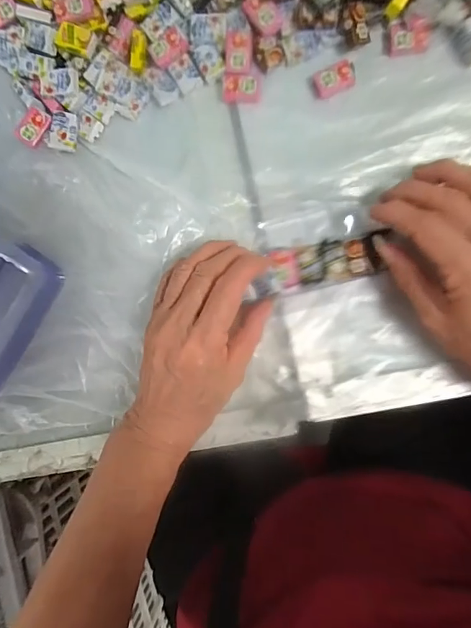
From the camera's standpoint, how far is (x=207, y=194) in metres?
0.327

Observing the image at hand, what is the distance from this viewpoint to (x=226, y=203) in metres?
0.325

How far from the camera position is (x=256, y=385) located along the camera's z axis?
1.079 ft

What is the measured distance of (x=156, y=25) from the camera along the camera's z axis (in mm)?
316

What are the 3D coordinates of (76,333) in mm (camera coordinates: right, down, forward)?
(-118, 15, 338)

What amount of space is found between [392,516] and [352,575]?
5.4 centimetres

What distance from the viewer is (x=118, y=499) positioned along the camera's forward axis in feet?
0.901

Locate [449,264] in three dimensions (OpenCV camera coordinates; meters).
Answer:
(0.115, -0.027, 0.244)

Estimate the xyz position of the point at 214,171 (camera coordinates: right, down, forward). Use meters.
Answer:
(-0.015, -0.103, 0.328)

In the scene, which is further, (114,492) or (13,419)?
(13,419)

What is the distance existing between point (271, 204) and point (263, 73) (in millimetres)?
92

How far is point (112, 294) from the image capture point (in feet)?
1.101

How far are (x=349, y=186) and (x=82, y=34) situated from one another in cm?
21.3

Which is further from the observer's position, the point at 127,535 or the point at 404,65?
the point at 404,65

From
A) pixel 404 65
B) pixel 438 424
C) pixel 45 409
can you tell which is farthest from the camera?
pixel 438 424

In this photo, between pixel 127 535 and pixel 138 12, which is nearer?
pixel 127 535

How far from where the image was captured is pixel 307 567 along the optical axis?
317 millimetres

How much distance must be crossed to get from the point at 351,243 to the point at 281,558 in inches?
9.27

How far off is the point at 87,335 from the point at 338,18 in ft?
0.912

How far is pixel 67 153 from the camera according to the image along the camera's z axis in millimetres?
339

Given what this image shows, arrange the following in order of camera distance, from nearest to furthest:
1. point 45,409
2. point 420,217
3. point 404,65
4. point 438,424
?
point 420,217, point 404,65, point 45,409, point 438,424

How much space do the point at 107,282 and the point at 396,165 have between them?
0.218 m

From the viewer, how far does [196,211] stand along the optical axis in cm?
32.7
